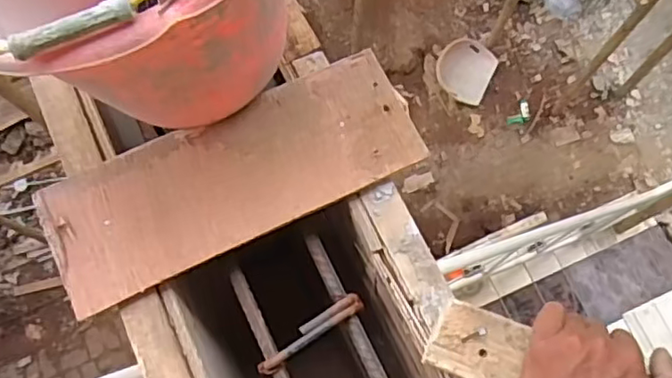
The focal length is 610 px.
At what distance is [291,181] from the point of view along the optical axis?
21.92 inches

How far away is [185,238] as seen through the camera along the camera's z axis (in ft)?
1.790

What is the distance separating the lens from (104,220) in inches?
21.68

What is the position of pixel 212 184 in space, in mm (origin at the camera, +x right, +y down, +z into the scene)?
(-113, -4, 558)

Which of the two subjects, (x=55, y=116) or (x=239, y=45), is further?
(x=55, y=116)

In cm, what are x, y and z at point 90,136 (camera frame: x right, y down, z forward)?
(-23.6, -5.0, 58.6)

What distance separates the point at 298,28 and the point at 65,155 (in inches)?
10.08

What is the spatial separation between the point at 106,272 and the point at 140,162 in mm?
104

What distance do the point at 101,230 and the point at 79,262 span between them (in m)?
0.033

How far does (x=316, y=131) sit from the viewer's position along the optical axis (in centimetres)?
57.1

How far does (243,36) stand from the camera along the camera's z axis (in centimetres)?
48.3

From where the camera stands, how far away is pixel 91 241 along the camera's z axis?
1.788 ft

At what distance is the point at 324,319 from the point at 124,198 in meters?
0.213

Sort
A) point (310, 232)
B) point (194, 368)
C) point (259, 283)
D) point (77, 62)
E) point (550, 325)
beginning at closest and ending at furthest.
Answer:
point (77, 62)
point (550, 325)
point (194, 368)
point (310, 232)
point (259, 283)

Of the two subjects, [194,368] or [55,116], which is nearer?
[194,368]

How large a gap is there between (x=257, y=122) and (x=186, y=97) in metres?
0.085

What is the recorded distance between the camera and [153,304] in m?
0.538

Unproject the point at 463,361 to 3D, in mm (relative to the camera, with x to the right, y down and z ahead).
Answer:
(102, 139, 491)

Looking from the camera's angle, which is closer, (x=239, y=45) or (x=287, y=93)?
(x=239, y=45)

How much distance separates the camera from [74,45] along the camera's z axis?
0.373m

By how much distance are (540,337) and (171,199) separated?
336mm

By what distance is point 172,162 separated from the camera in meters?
0.564

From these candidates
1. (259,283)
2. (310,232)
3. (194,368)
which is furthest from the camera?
(259,283)
